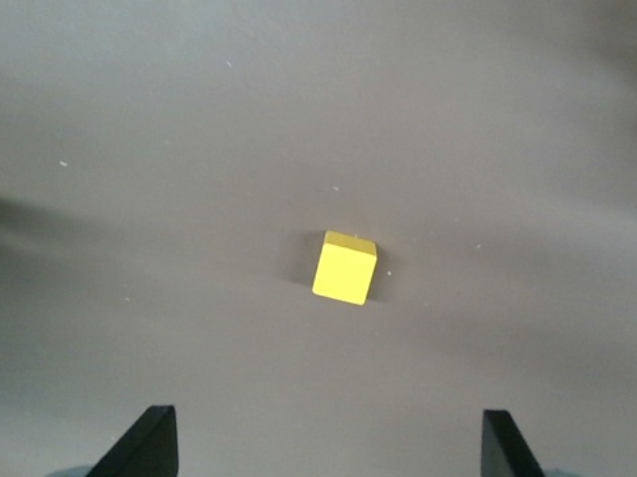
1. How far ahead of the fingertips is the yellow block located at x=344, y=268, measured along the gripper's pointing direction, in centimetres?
31.2 centimetres or so.
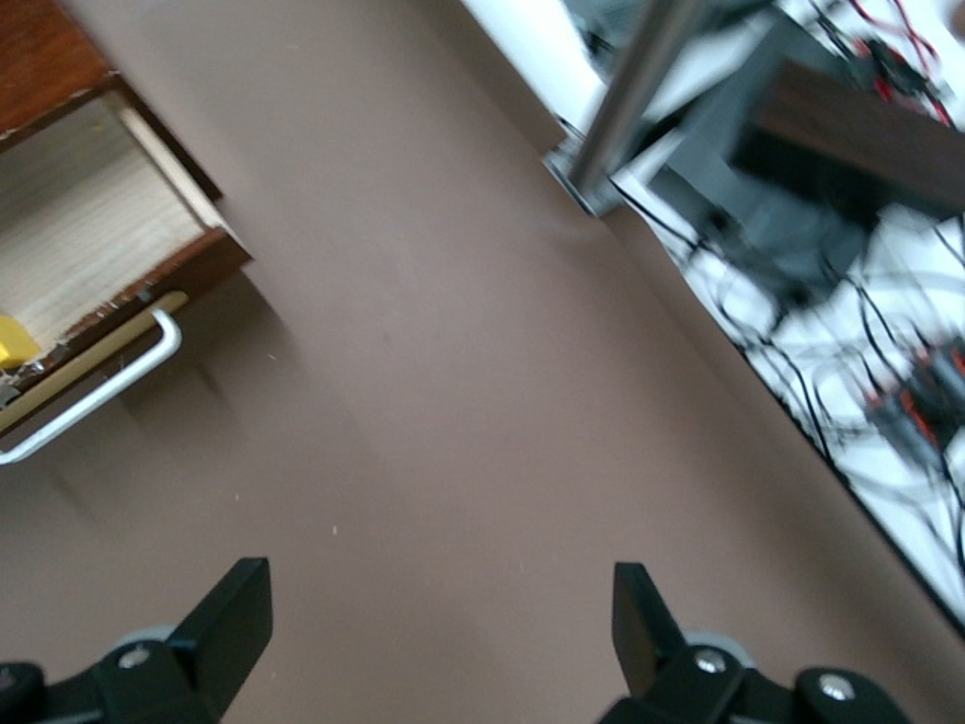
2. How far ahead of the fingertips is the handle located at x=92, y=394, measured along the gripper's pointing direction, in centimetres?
30.1 centimetres or so.
